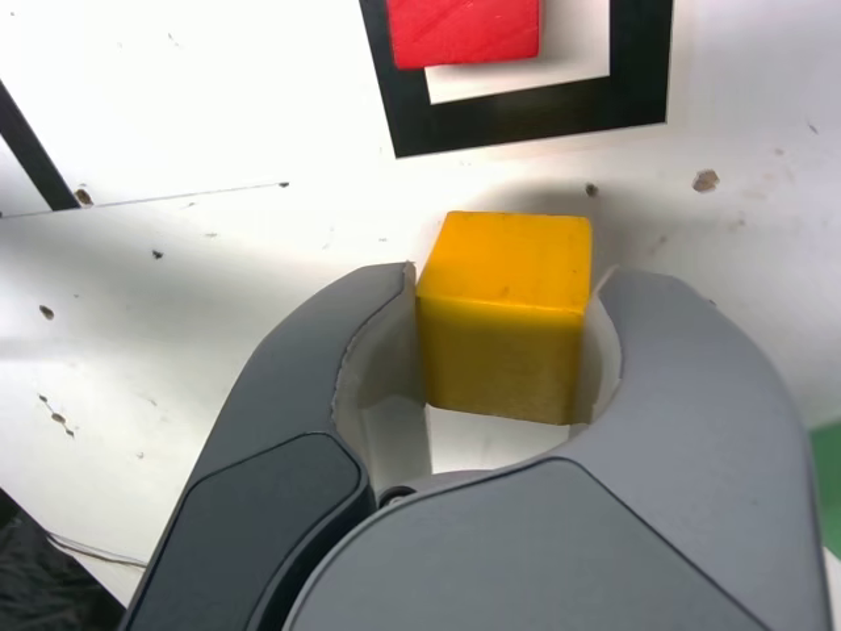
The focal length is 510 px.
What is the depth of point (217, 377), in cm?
31.2
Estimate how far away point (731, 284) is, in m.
0.201
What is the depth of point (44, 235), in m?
0.274
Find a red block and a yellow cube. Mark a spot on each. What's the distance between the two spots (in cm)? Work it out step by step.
Red block: at (434, 32), depth ≈ 13.6 cm
Yellow cube: at (532, 312), depth ≈ 10.8 cm
Difference across the image ≈ 7.7 cm
Depth difference = 13.6 - 10.8 = 2.8 cm
Straight-line distance = √(difference across the image² + depth difference²) = √(7.7² + 2.8²) = 8.2 cm
